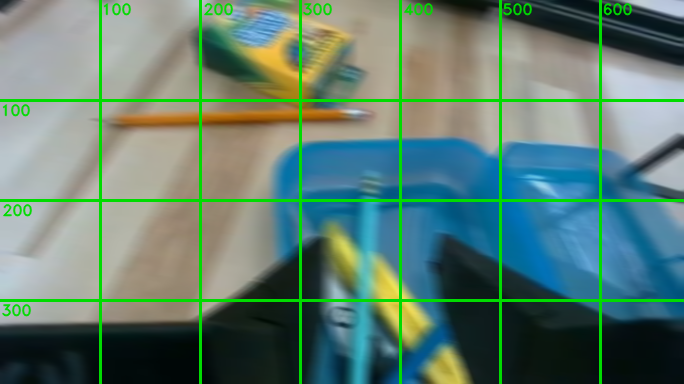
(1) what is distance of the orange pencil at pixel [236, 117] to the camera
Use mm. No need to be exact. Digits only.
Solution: 253
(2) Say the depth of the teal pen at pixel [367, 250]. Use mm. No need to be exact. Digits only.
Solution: 196
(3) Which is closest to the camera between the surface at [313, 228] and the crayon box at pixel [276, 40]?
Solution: surface at [313, 228]
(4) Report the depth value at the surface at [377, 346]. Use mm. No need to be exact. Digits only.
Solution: 179
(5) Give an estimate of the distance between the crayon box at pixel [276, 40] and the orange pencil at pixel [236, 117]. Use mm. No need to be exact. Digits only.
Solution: 70
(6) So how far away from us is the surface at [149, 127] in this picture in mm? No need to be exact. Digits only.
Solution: 241
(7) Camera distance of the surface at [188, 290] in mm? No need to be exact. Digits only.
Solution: 187
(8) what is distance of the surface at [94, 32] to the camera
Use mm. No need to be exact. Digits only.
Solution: 286
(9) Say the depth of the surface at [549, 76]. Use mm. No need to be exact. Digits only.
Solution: 363
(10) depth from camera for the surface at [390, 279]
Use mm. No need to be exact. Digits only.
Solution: 197
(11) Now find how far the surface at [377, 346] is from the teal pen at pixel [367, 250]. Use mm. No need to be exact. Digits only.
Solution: 50
